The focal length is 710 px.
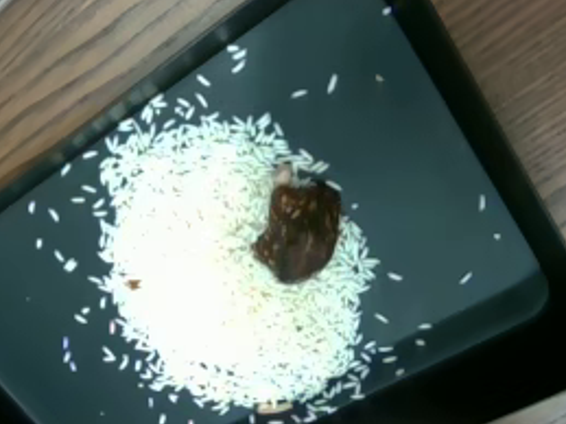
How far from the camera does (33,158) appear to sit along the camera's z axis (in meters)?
0.302

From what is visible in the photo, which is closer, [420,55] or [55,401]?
[420,55]

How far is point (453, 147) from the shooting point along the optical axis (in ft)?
0.955

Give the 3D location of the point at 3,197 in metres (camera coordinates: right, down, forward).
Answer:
(-0.125, -0.007, 0.306)

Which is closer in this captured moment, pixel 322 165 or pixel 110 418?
pixel 322 165

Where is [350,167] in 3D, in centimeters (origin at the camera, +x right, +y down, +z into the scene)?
(2.6, -1.7, 29.5)

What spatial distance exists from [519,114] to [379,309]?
0.097m

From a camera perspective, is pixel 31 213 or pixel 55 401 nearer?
pixel 31 213

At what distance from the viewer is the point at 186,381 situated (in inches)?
13.18

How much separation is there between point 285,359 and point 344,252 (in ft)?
0.197

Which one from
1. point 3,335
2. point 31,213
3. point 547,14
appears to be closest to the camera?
point 547,14

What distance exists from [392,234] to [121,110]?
0.405 feet

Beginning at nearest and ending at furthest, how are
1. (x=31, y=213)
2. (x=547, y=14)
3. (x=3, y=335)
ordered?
1. (x=547, y=14)
2. (x=31, y=213)
3. (x=3, y=335)

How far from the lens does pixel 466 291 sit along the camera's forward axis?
313 mm

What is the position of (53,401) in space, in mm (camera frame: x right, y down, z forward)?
(-117, 96, 344)

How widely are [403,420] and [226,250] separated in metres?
0.110

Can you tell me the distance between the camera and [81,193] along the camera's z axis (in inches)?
11.95

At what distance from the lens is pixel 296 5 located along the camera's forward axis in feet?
0.898

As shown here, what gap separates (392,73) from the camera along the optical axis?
0.924ft

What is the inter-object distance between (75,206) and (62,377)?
0.092 metres

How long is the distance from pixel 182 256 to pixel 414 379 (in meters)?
0.119

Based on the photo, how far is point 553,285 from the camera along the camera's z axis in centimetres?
30.8

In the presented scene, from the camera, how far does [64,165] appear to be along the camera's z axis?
300mm
